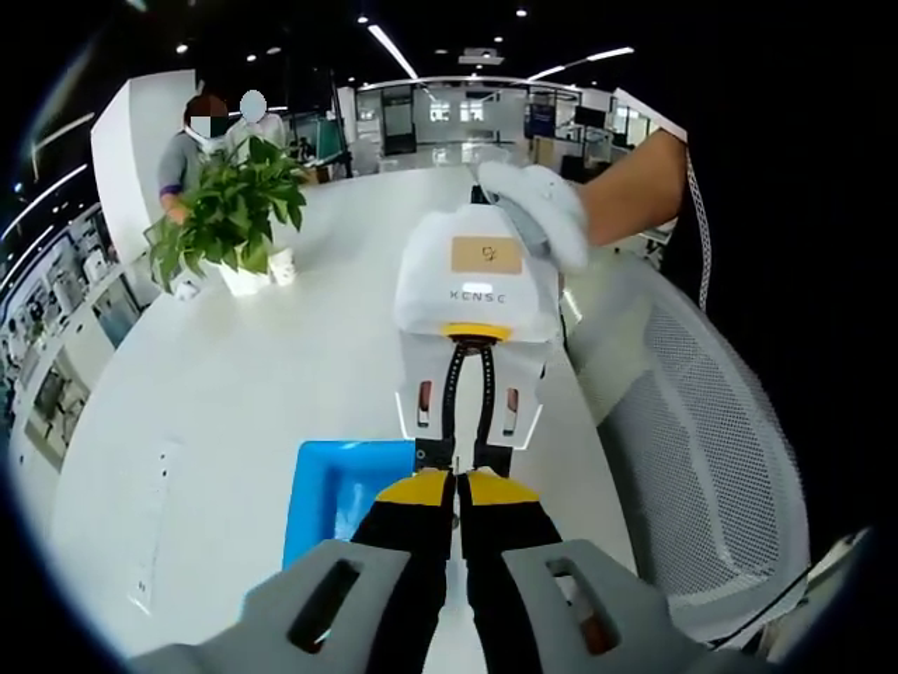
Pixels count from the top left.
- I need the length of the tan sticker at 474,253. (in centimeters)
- 2.5 cm
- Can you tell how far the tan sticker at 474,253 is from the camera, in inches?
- 4.1 in
